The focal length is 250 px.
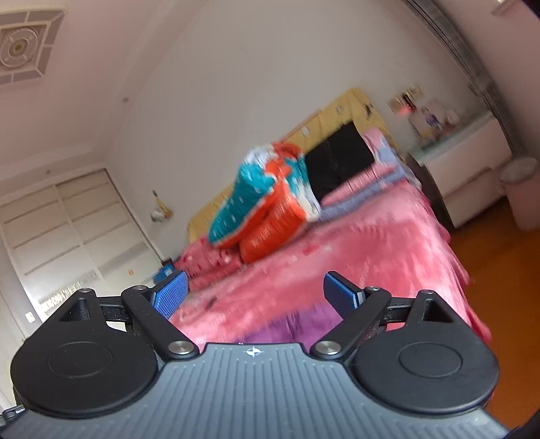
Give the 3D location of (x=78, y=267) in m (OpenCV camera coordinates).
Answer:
(-1.873, 0.485, 1.996)

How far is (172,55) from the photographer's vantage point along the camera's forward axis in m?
1.730

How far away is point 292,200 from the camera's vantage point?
4.251 ft

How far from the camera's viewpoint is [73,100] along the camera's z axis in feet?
5.185

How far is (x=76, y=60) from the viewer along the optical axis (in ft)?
4.123

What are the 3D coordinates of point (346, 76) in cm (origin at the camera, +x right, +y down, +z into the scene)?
(48.4, -83.8, 125.3)

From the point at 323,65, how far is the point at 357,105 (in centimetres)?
34.6

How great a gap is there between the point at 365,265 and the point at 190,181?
6.100 feet

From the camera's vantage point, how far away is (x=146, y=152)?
2252mm

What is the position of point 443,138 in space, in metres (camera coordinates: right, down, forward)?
(0.924, -0.415, 1.003)

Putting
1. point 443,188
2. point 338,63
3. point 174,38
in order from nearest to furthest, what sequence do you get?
point 443,188, point 338,63, point 174,38

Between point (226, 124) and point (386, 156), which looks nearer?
point (386, 156)

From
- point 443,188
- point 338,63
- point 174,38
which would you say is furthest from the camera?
point 174,38

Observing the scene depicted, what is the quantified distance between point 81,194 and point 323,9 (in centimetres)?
289.4

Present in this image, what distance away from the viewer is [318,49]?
125.8 cm

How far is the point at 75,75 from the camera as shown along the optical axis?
137.1 centimetres

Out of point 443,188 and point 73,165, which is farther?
point 73,165

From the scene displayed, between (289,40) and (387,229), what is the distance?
1.353 metres

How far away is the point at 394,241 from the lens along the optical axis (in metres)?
0.573

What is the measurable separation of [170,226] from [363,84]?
2.166 meters

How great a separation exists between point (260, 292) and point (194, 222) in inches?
62.19

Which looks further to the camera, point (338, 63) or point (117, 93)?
point (117, 93)

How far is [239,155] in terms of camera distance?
183.2 cm
